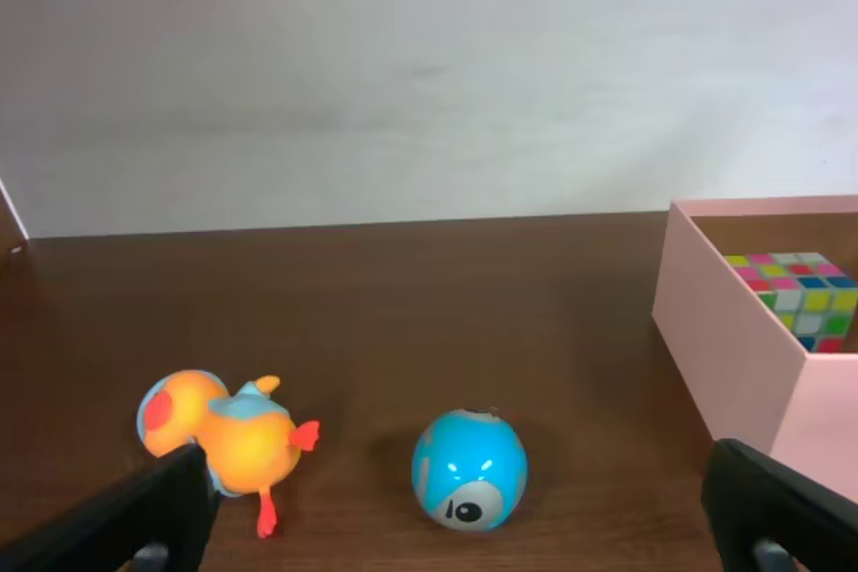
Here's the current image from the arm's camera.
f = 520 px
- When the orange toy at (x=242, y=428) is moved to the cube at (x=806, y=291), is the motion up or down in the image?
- Up.
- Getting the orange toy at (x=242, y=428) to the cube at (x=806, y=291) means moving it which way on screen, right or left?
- Right.
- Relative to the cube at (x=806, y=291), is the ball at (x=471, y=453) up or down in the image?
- Down.
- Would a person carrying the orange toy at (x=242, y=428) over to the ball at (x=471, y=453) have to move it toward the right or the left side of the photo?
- Right.
